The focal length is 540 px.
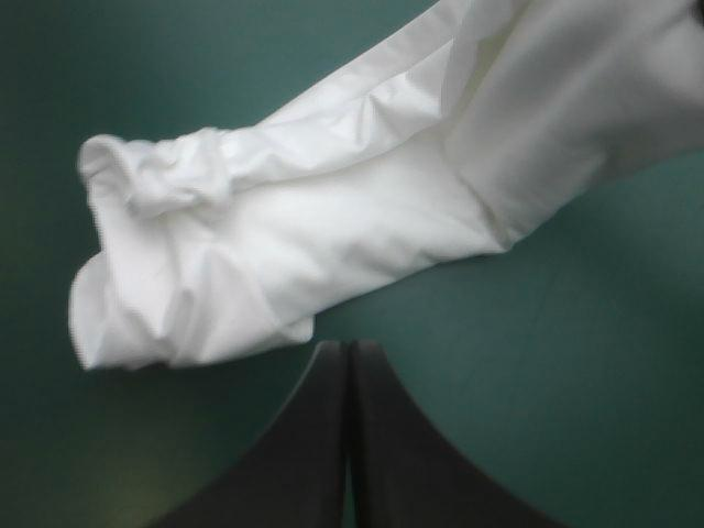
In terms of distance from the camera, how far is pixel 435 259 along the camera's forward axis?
0.332 meters

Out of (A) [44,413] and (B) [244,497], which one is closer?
(B) [244,497]

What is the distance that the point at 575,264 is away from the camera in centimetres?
34.4

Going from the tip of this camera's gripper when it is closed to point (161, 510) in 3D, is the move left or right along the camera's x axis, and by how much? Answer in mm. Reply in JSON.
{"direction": "left", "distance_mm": 112}

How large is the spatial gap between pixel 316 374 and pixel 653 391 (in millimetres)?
311

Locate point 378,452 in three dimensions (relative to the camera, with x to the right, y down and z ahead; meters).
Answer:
(0.004, 0.030, 0.075)

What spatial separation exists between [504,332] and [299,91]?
203 millimetres

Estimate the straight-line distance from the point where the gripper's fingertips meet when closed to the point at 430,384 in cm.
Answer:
22.9

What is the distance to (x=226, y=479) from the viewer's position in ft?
0.225

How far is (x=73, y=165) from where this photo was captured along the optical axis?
35.3 cm

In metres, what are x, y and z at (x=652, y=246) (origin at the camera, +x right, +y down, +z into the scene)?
(0.192, 0.006, 0.345)

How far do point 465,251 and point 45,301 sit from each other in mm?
262

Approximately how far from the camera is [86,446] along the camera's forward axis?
333mm

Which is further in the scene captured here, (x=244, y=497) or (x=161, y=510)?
(x=161, y=510)

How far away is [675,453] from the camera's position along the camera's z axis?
1.078 feet

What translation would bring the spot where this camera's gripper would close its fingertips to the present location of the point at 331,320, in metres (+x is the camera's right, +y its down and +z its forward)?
(-0.012, 0.021, 0.221)

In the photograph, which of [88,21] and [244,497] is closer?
[244,497]

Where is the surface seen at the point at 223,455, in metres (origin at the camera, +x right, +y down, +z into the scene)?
(-0.075, 0.133, 0.331)

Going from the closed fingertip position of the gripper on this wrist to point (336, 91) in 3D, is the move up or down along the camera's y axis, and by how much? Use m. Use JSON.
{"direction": "up", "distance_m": 0.124}

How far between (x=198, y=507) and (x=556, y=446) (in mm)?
318

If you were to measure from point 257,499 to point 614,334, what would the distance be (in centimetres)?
32.7

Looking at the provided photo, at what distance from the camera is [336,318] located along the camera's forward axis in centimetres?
34.1

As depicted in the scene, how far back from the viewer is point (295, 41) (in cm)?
36.3

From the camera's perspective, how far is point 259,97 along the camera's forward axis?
358 millimetres

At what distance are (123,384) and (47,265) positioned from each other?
89mm
